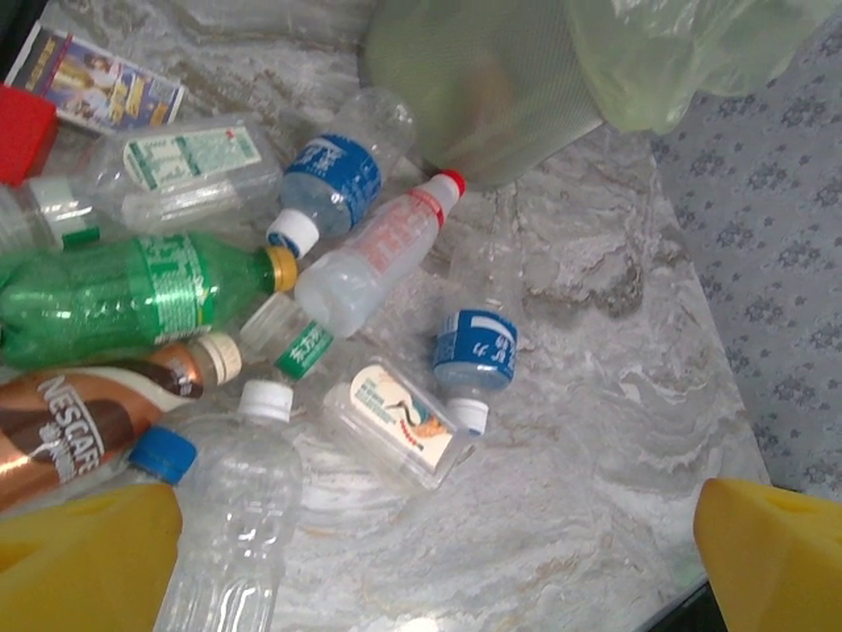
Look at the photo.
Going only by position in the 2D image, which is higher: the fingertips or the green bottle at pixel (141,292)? the green bottle at pixel (141,292)
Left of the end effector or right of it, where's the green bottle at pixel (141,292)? left
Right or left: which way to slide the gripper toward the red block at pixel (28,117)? left
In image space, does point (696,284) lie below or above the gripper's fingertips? above
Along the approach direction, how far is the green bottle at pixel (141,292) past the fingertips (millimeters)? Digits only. 181
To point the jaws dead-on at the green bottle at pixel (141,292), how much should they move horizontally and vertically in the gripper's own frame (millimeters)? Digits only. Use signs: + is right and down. [-156, 35]
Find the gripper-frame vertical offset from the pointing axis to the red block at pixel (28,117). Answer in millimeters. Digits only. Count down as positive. -48
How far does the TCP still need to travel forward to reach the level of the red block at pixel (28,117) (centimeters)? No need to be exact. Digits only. 24
